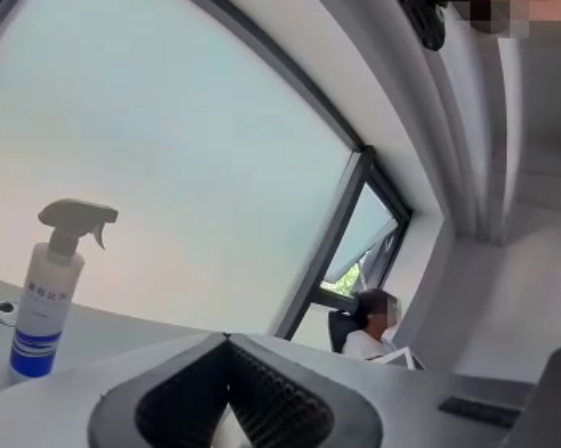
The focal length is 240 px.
Prompt: What depth does the camera see the point at 121,310 at?
Response: 0.723 m

Prompt: What depth does the camera see the point at 69,27 at?
Response: 0.409 m

Prompt: What depth does the camera see the point at 383,313 at?
Response: 1.239 m

